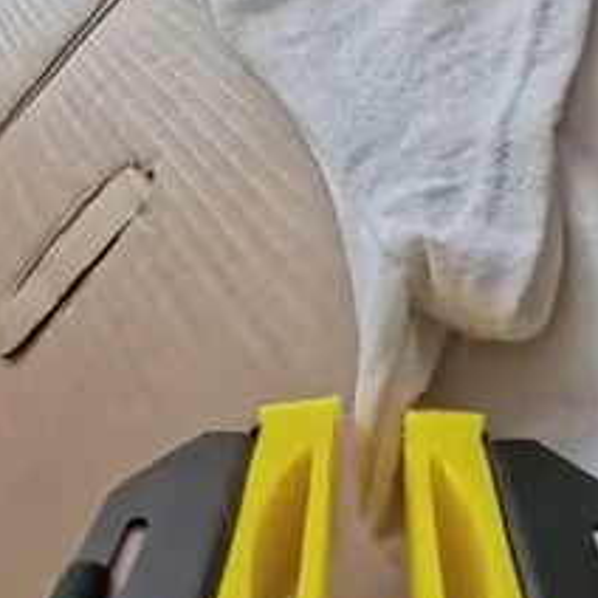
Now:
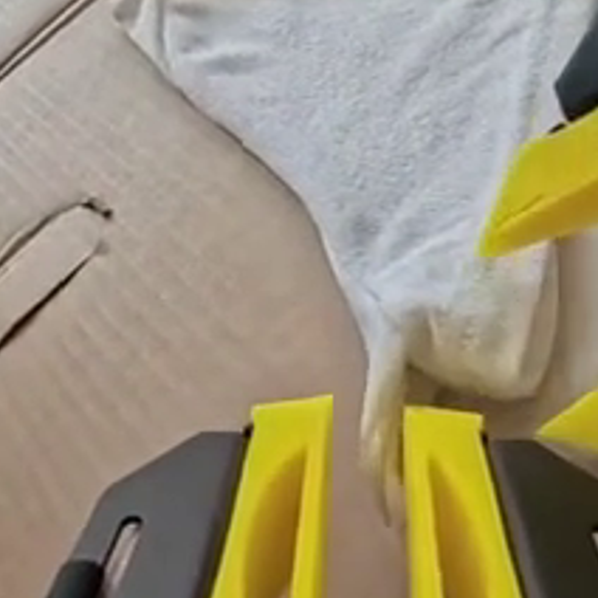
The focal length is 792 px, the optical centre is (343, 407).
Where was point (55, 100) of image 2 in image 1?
[121, 59]
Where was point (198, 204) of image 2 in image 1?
[225, 158]
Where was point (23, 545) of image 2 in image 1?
[67, 489]
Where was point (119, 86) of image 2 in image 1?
[173, 39]
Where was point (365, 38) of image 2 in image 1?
out of view
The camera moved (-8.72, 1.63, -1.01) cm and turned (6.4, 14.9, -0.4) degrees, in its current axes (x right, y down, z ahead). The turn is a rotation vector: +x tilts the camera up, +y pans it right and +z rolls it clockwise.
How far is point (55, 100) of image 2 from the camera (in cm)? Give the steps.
Match in image 1: (121, 59)
Lens distortion: too large to triangulate
Depth ≈ 47.2 cm
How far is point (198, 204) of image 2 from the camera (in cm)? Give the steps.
Match in image 1: (225, 158)
Lens distortion: too large to triangulate
Depth ≈ 38.2 cm
